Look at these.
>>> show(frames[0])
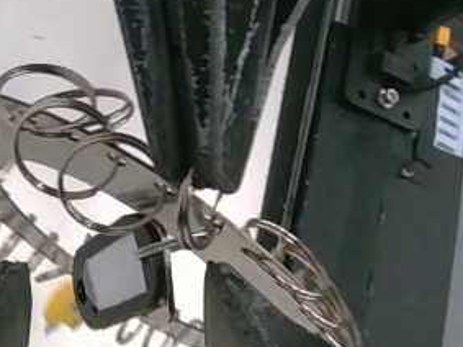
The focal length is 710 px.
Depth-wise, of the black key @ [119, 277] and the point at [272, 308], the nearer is the point at [272, 308].
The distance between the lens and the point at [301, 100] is 51.3 cm.
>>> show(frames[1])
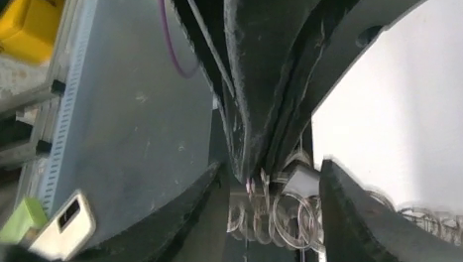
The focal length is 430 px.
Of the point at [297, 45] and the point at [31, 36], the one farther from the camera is the point at [31, 36].
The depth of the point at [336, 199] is 10.3 cm.
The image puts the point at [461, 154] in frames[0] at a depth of 56.5 cm.
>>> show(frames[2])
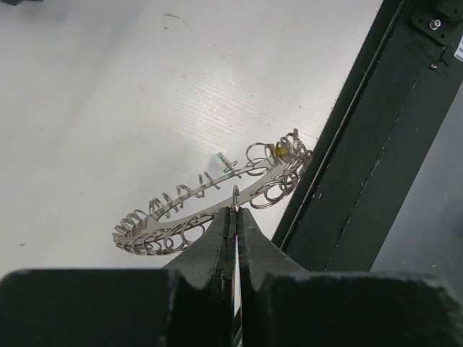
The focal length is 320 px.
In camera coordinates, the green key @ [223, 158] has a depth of 39.3 cm.
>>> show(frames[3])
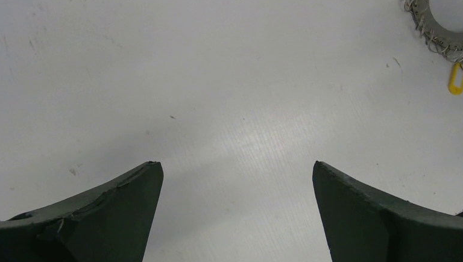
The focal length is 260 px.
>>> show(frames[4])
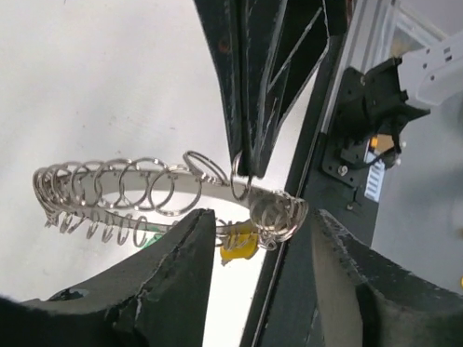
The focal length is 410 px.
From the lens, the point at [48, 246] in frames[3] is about 6.3 cm away.
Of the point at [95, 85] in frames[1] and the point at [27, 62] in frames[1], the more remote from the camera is the point at [27, 62] in frames[1].
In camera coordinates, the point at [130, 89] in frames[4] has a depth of 50.1 cm.
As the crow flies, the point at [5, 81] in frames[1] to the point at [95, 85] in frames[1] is 187.6 cm.
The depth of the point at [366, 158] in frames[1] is 44.1 cm.
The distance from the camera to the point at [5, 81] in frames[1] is 241.1 cm.
